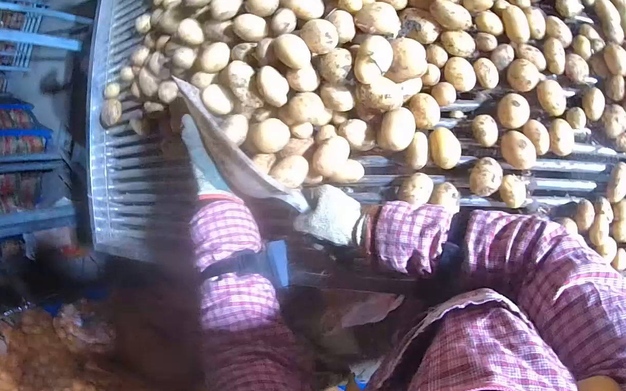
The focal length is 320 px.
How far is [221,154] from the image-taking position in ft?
1.360

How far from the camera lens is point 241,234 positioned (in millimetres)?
416

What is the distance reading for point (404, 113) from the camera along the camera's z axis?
1.446 ft

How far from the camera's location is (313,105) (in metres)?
0.450

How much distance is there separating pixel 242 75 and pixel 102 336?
41.13 inches

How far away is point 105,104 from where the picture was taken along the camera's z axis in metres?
0.703

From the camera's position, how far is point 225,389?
272mm

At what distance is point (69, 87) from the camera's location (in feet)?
6.916

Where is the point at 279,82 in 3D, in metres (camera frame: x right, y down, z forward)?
(-0.045, -0.162, 0.434)

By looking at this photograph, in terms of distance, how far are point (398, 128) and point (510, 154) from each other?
0.178 metres

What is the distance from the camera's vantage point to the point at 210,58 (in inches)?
18.56

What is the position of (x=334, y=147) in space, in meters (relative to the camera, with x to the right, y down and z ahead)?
(0.032, -0.070, 0.462)

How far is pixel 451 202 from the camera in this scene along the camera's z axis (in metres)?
0.445

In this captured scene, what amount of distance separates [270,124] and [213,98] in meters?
0.108

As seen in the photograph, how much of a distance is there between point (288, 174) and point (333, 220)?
10.8 cm

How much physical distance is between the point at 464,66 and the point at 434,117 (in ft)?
0.328

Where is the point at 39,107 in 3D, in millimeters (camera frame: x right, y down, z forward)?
(-2603, -909, 2131)
